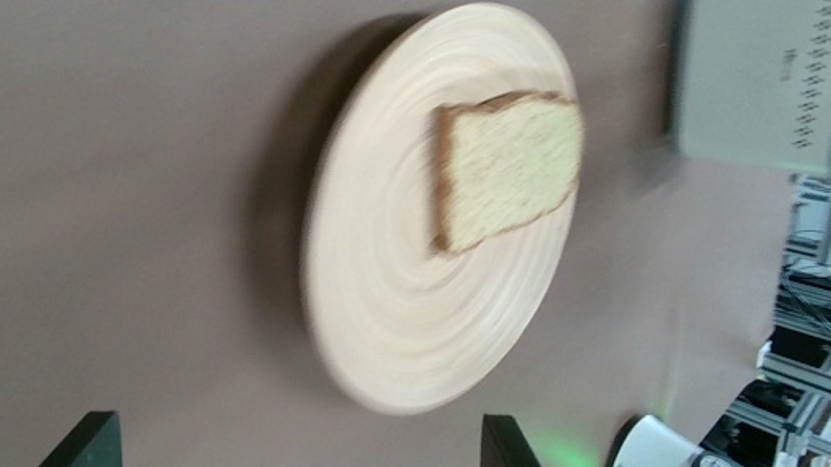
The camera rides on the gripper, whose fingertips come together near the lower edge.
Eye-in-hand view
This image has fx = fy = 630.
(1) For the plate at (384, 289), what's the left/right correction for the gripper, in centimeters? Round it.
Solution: 4 to the right
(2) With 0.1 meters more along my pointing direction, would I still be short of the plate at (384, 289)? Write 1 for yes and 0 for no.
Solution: 1
